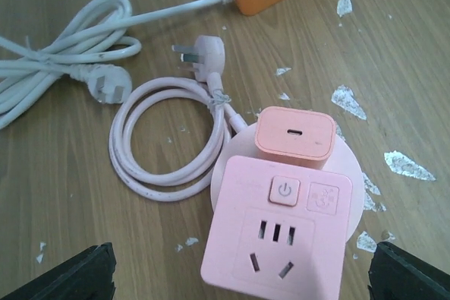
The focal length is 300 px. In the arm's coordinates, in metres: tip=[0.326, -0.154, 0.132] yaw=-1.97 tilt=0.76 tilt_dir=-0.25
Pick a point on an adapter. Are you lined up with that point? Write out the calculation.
Adapter: at (275, 244)
Spot straight below the gripper: (252, 259)
Offset right in the image ≈ 0.011 m
Offset up in the image ≈ 0.006 m
Image right, in the arm's axes = (cos(yaw), sin(yaw)) = (cos(-1.97), sin(-1.97)) = (-0.389, -0.921)
Image up, in the arm's axes = (-sin(yaw), cos(yaw)) = (0.921, -0.389)
Move = offset right × image right + offset up × image up = 0.011 × (-0.389, -0.921) + 0.006 × (0.921, -0.389) = (0.001, -0.012) m
Target = tip + move = (0.326, -0.154) + (0.001, -0.012) = (0.327, -0.166) m
Distance to move = √(0.001² + (-0.012)²) = 0.012 m
Lined up (within 0.02 m)? 0.012 < 0.02, so yes
